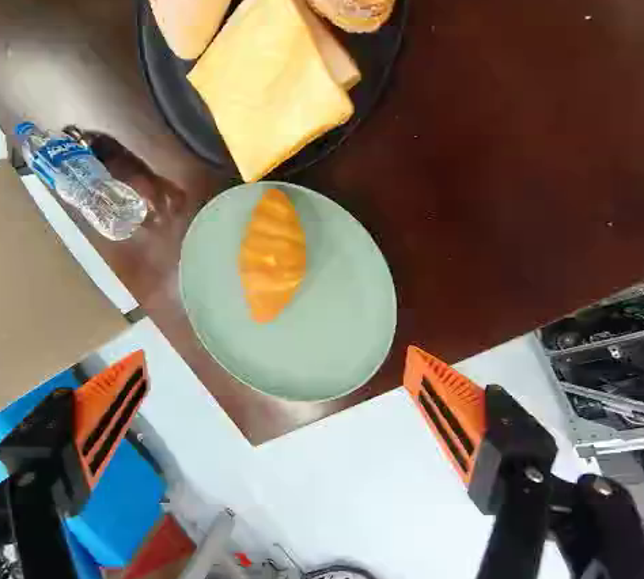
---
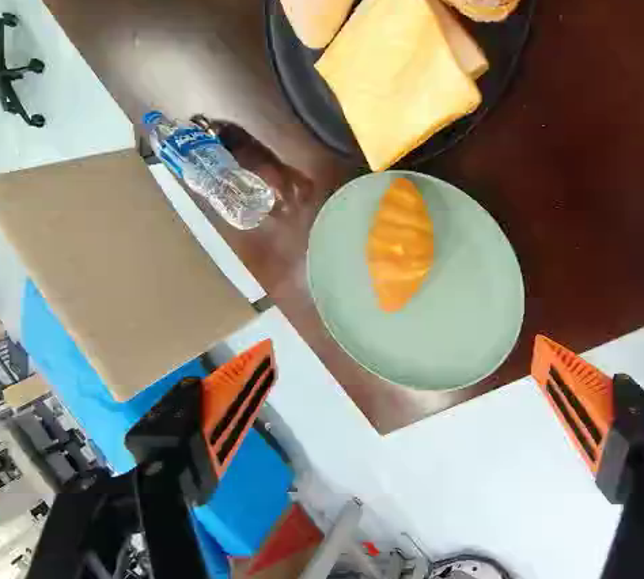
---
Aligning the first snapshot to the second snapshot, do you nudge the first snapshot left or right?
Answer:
right
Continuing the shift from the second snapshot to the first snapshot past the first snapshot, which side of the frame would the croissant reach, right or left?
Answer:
left
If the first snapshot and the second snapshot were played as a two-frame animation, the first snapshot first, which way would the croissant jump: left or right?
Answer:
right
